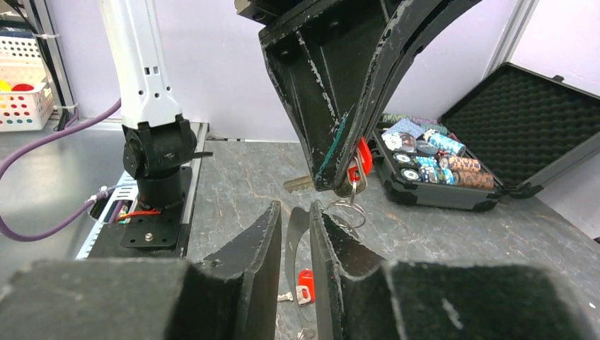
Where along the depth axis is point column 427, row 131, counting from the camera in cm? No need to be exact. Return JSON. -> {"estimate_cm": 70}
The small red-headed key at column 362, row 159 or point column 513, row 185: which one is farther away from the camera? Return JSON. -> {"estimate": "point column 513, row 185"}
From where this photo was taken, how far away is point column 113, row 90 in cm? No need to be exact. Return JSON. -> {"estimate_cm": 67}
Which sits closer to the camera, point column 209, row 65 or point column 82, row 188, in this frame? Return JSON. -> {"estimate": "point column 82, row 188"}
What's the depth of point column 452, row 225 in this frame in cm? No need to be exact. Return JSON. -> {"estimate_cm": 53}
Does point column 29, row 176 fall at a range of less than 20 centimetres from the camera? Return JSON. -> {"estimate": false}
